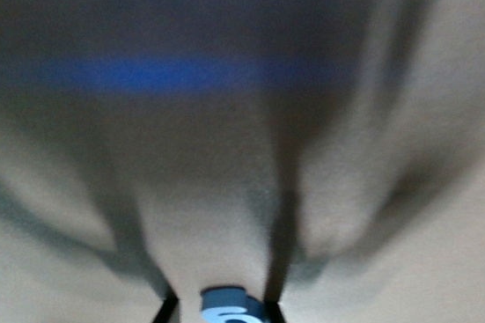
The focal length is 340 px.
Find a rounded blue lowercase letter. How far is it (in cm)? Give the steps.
Location: (232, 309)
Endpoints: (201, 308), (262, 308)
Span in pixels = 262 - 201 = 61 px
True span ~ 2.7 cm
Depth = focal length * true span / span in pixels = 340 * 2.7 / 61 = 15.0 cm
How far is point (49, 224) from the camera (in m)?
0.105
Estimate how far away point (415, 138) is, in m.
0.072
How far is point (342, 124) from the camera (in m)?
0.070
